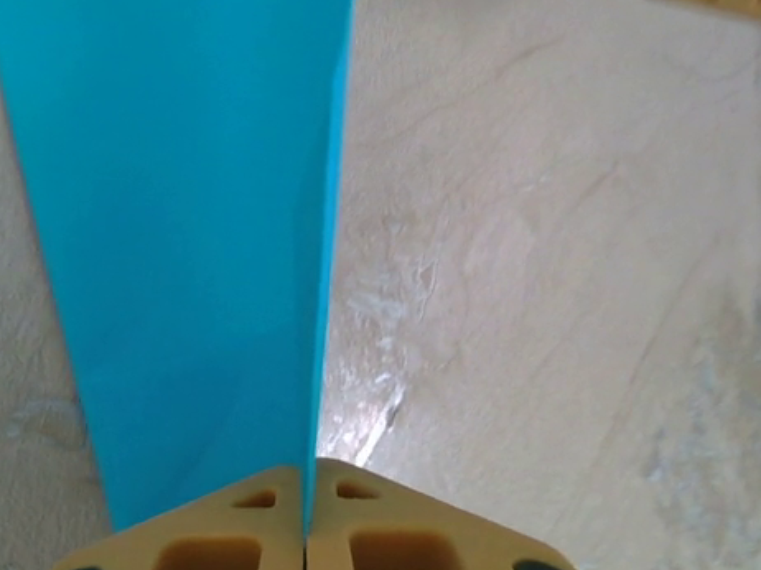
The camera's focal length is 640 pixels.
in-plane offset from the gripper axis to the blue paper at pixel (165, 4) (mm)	left: 28 and up: 60
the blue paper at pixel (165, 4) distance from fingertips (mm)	97
